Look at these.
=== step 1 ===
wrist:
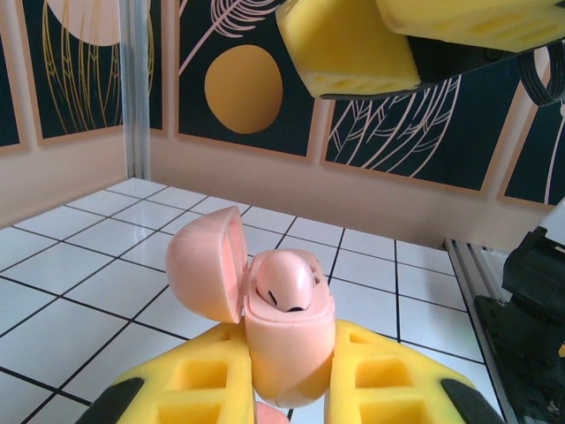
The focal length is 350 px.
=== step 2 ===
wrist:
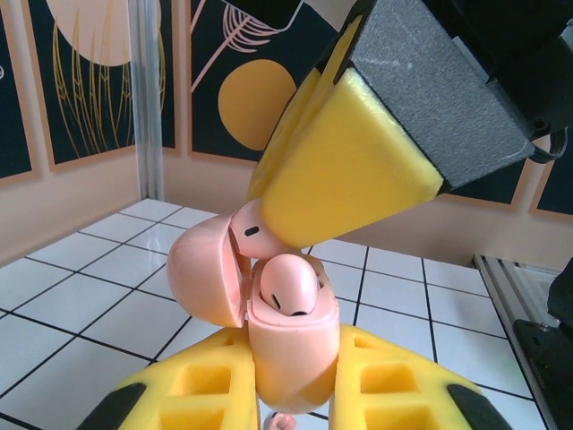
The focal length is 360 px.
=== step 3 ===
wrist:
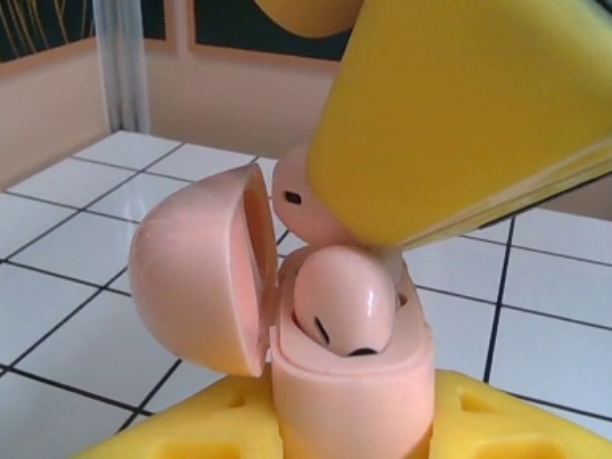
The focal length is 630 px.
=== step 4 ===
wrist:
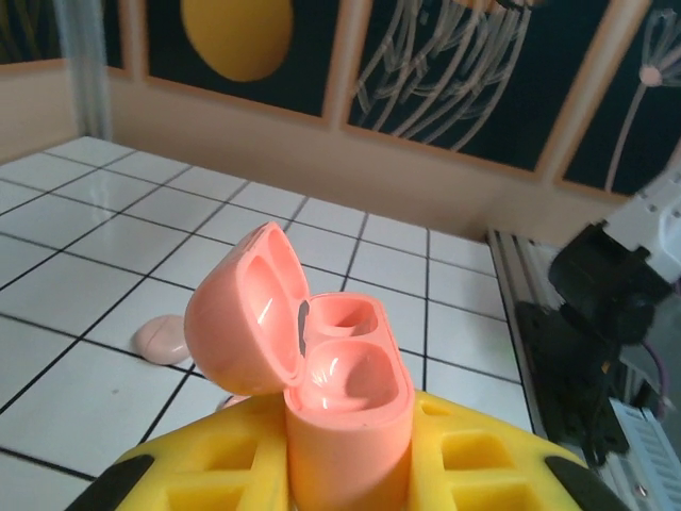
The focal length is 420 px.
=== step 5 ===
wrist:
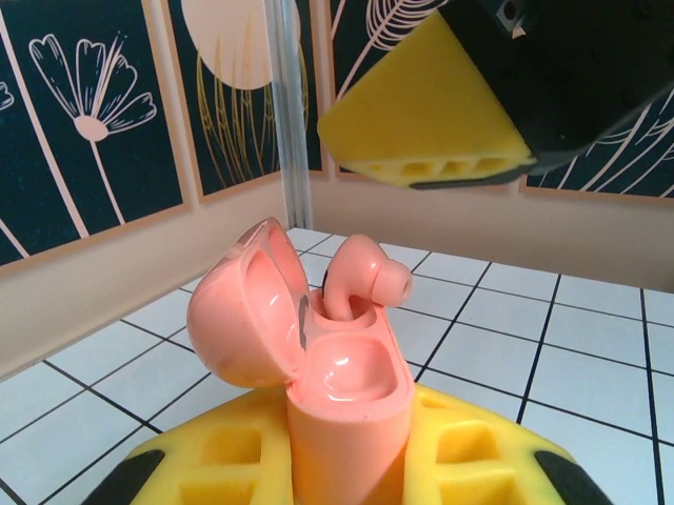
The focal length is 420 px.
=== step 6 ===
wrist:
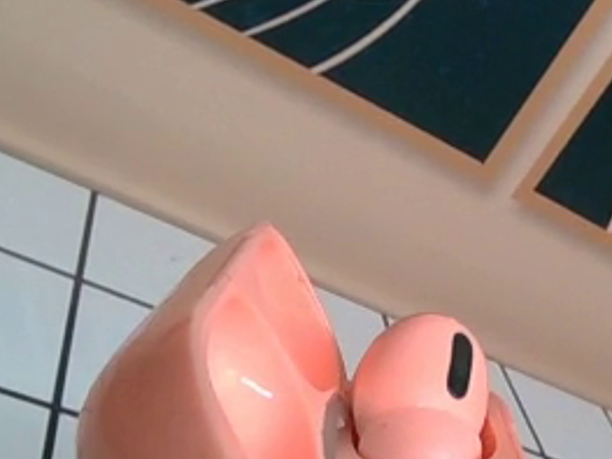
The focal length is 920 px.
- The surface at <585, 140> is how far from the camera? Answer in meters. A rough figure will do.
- Approx. 0.62 metres.
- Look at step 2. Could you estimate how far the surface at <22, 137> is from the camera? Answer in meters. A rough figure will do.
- Approx. 0.54 metres.
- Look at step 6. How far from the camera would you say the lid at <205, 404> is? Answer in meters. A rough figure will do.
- Approx. 0.06 metres.
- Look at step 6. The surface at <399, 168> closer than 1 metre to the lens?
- Yes.
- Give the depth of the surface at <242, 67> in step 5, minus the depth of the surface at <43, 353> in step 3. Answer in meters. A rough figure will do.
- 0.29 metres.
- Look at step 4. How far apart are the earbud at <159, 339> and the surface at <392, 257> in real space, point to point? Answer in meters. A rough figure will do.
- Approx. 0.32 metres.
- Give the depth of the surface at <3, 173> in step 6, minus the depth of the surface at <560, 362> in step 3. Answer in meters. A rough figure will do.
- 0.07 metres.
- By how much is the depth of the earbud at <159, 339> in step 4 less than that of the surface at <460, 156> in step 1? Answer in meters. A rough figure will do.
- 0.31 metres.
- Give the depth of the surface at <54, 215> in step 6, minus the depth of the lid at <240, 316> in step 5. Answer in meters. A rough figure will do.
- 0.44 metres.
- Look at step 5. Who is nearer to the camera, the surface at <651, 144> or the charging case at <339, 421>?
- The charging case at <339, 421>.
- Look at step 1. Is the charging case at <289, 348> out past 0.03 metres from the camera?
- Yes.
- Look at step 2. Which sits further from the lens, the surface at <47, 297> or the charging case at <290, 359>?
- The surface at <47, 297>.
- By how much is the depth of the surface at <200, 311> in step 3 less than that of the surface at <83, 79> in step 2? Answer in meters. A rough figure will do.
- 0.55 metres.
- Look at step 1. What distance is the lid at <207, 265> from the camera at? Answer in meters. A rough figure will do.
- Approx. 0.07 metres.
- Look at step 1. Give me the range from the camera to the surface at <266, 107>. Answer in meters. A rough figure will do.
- Approx. 0.74 metres.
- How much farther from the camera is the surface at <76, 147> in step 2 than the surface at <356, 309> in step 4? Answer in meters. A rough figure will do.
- 0.54 metres.
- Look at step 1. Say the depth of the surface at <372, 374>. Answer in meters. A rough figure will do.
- Approx. 0.07 metres.
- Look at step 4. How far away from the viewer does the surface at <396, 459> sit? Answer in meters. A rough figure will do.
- Approx. 0.06 metres.
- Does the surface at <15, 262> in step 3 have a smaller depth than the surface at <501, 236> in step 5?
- Yes.
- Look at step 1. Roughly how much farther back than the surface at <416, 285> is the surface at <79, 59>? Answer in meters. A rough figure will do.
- Approx. 0.11 metres.
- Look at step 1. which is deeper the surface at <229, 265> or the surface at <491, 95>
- The surface at <491, 95>.
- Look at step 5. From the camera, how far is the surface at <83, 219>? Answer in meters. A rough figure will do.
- Approx. 0.55 metres.
